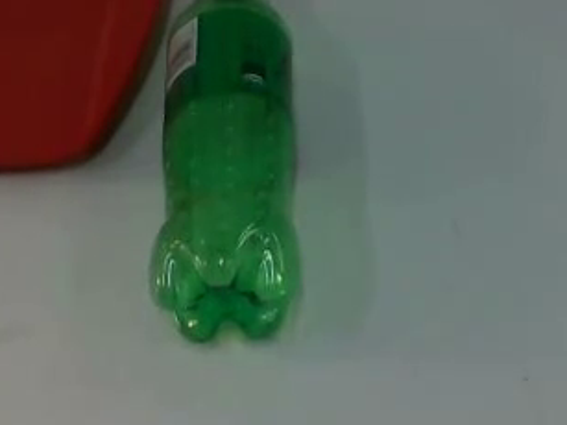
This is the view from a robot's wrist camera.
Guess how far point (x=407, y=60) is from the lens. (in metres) 0.594 m.
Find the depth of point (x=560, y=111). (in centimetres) 55.8 cm.
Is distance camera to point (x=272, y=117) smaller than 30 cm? No.
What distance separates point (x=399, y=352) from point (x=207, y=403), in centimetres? 8.3 cm.
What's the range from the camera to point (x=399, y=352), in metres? 0.470 m.
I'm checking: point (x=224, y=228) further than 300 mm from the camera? Yes.
